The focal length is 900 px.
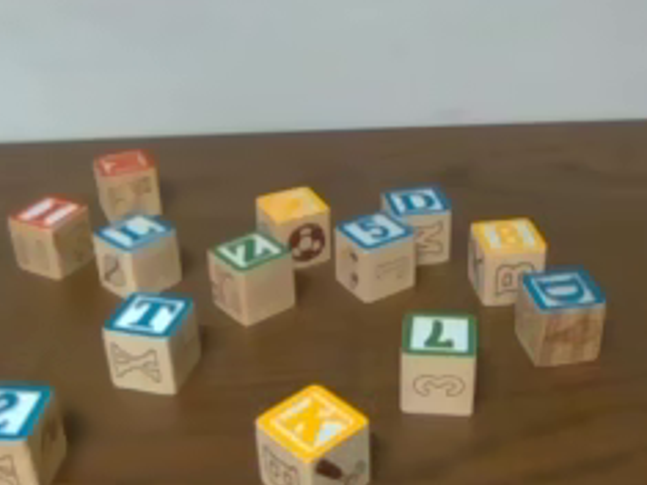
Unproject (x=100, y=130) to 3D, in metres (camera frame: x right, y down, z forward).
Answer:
(-0.152, -0.076, 0.623)

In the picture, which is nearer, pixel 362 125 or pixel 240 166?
pixel 240 166

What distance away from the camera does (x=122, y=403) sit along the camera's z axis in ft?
1.242

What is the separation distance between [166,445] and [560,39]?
0.394 meters

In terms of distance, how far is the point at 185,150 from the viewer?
0.605 metres

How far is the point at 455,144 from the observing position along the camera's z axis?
0.595 metres

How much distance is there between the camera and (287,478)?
0.317m

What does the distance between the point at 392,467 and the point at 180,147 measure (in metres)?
0.333

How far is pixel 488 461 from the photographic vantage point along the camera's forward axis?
0.340m

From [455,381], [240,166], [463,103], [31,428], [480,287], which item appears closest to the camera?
[31,428]

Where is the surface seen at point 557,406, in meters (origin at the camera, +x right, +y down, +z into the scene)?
(0.098, 0.068, 0.365)

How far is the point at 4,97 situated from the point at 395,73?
26.2 centimetres

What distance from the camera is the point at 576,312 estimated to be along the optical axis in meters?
0.373

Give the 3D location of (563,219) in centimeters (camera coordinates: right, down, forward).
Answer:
(13.7, -1.3, 50.3)

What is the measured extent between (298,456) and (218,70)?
359mm

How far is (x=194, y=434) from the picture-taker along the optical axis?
1.179 feet

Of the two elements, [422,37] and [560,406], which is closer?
[560,406]

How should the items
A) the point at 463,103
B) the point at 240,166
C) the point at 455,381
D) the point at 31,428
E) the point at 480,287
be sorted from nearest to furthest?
the point at 31,428 < the point at 455,381 < the point at 480,287 < the point at 240,166 < the point at 463,103

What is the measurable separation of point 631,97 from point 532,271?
0.864 feet

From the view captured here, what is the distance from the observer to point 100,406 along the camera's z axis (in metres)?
0.377

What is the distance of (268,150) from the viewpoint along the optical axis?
60.1 cm

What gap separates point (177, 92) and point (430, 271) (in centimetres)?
24.7

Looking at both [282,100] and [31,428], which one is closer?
[31,428]
